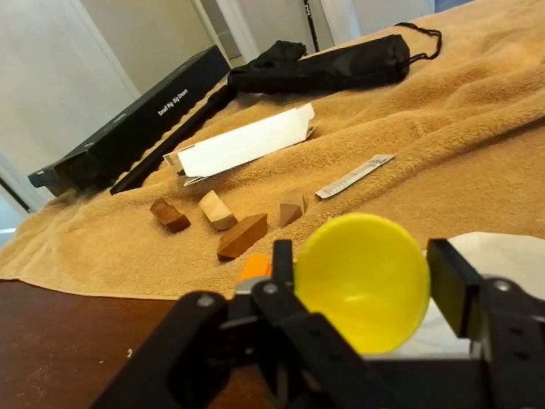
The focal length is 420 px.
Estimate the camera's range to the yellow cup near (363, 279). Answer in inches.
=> 6.5 in.
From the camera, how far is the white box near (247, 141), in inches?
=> 19.9 in.
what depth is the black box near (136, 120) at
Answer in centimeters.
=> 77.1 cm.
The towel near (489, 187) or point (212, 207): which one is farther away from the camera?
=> Point (212, 207).
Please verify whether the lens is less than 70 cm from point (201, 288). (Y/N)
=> Y.
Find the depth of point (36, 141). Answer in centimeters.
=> 192.1 cm.
